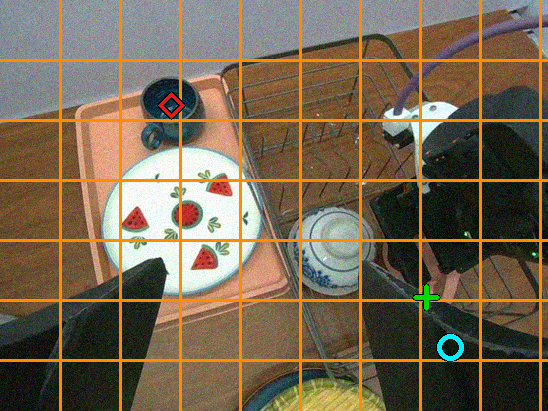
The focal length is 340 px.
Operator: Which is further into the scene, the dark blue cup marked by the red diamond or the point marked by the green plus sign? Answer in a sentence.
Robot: Comparing how far the dark blue cup marked by the red diamond and the point marked by the green plus sign are from the camera, the farther is the dark blue cup marked by the red diamond.
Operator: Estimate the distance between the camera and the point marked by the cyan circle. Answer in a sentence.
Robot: Along the camera's viewing axis, the point marked by the cyan circle is 6.9 cm out.
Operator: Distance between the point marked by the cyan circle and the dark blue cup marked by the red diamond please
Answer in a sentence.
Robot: In the real scene, the point marked by the cyan circle and the dark blue cup marked by the red diamond are separated by 50.4 cm, point to point.
